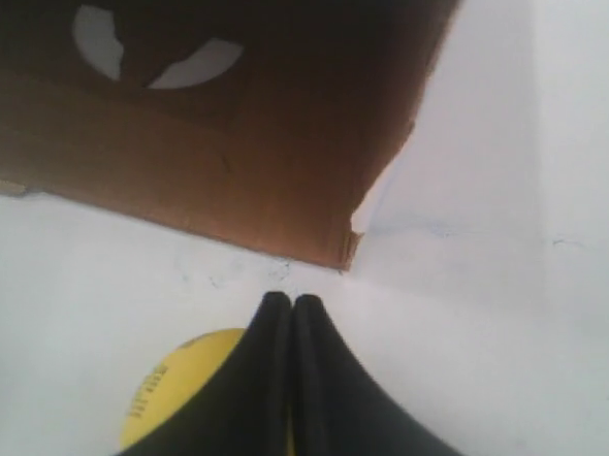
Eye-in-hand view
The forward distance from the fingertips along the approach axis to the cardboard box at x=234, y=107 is 12.5 centimeters.
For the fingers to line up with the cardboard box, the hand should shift 2.3 centimeters to the left.
